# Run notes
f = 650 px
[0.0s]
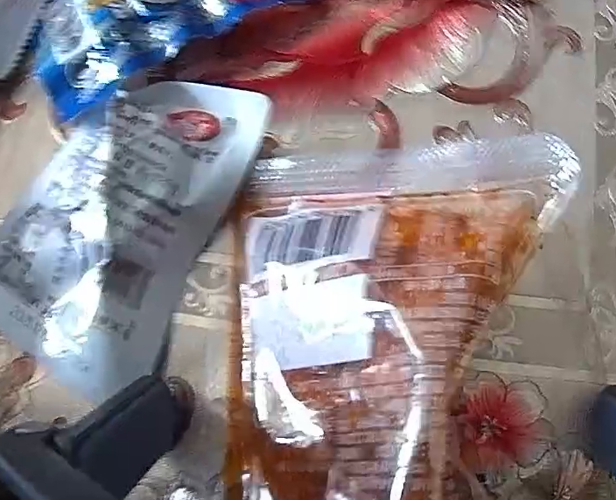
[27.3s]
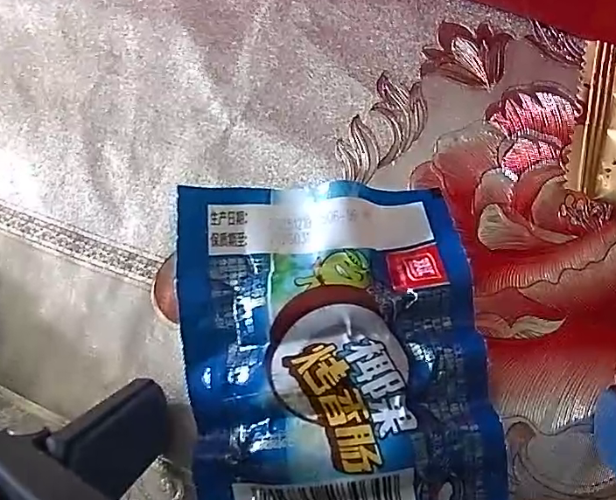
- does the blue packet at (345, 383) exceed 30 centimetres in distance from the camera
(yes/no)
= No
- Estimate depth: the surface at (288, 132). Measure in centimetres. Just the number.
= 17.2
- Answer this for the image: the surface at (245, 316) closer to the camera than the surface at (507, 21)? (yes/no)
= Yes
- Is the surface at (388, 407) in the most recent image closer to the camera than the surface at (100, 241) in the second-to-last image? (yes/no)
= Yes
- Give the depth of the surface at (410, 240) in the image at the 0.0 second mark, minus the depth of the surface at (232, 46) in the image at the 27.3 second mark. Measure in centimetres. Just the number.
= -5.3
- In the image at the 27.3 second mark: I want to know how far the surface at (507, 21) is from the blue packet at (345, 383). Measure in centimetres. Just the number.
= 11.6
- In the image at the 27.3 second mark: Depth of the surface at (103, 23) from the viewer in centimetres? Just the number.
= 19.1
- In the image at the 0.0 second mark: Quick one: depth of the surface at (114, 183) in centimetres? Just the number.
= 15.8
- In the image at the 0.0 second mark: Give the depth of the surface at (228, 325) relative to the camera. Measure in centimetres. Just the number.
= 15.9
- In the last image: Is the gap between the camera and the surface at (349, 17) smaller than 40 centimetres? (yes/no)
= Yes
